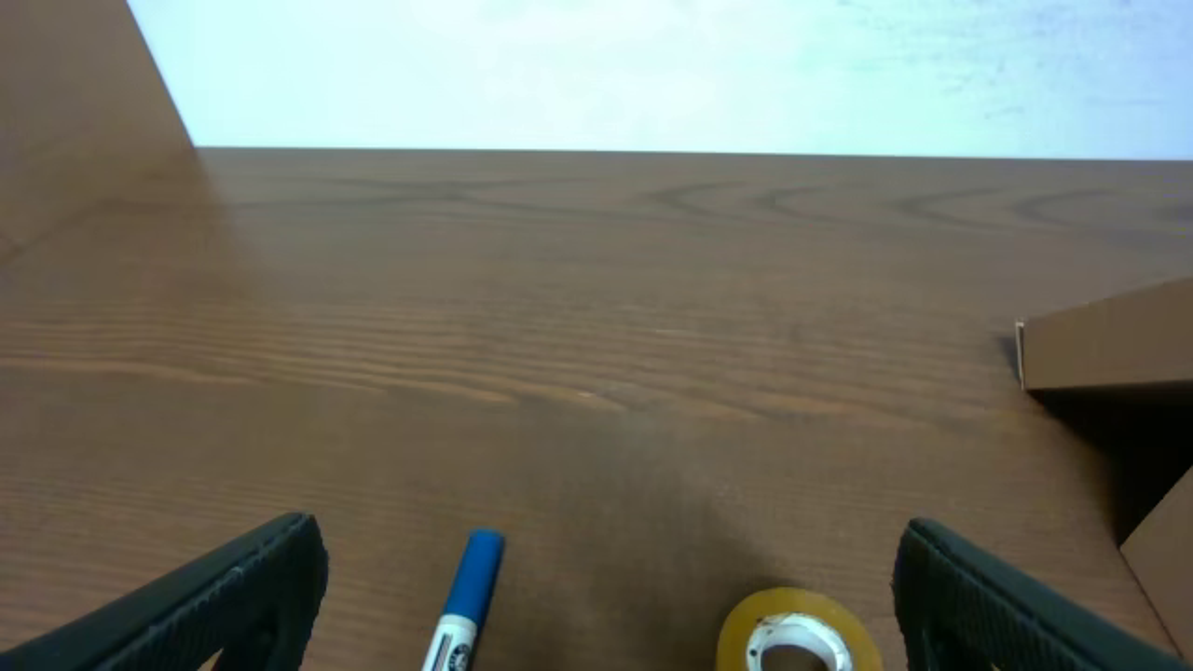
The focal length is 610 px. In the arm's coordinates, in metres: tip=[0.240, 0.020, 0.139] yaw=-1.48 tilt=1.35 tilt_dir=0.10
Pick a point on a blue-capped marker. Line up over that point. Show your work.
Blue-capped marker: pixel (466, 593)
Going straight down, the gripper lands: below the image
Gap right in the image ≈ -0.057 m
Gap up in the image ≈ 0.068 m
Image right, in the arm's axes = (cos(yaw), sin(yaw)) = (cos(-1.48), sin(-1.48)) = (0.091, -0.996)
Image up, in the arm's axes = (-sin(yaw), cos(yaw)) = (0.996, 0.091)
Move = gap right * image right + gap up * image up = -0.057 * (0.091, -0.996) + 0.068 * (0.996, 0.091) = (0.063, 0.063) m
Target = tip + move = (0.240, 0.020) + (0.063, 0.063) = (0.303, 0.083) m
Length of the move = sqrt(0.063^2 + 0.063^2) = 0.089 m
Already lined up (within 0.02 m)? 0.089 >= 0.02, so no
